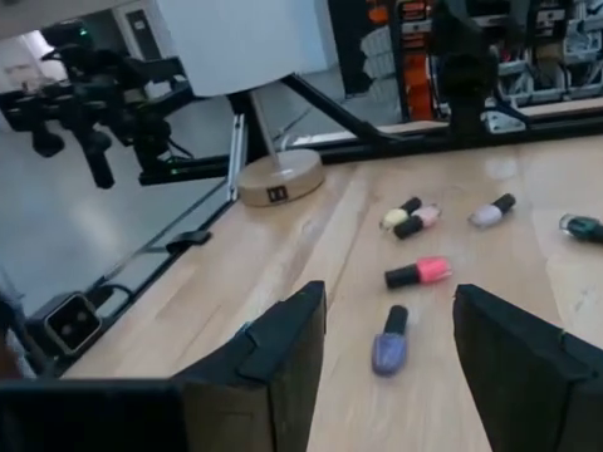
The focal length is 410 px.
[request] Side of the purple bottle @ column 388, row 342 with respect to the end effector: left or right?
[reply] right
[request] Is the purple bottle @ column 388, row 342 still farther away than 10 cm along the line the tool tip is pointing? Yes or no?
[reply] yes
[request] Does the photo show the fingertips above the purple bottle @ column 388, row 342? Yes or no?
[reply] yes
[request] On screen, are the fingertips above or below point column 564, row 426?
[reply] above
